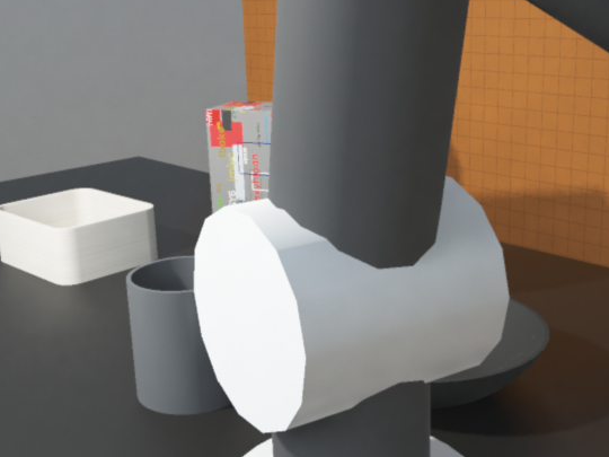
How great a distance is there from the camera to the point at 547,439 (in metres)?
0.566

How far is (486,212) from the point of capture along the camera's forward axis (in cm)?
128.2

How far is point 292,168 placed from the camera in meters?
0.381

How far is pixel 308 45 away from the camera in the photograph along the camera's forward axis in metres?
0.355

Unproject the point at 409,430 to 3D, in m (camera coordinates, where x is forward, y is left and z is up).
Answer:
(0.424, -0.049, -0.094)

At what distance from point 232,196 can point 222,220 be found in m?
0.550

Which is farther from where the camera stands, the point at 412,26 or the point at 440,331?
the point at 440,331

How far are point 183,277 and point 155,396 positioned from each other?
0.308 ft

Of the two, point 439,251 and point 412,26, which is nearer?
point 412,26

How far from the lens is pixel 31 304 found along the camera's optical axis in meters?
0.836

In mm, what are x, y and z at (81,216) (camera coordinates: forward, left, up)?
(1038, 255, 14)

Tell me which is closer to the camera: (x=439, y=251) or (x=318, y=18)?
(x=318, y=18)

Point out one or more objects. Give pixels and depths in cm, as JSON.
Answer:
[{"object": "mug", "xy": [170, 340], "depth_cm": 60.1}, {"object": "bin", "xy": [77, 244], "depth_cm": 87.8}]

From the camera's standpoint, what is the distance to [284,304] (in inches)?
14.62

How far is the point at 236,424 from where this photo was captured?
0.599m

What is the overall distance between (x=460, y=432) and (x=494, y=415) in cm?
3.3

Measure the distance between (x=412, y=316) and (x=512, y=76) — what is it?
0.875 meters

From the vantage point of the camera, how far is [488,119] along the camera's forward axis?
124.5 cm
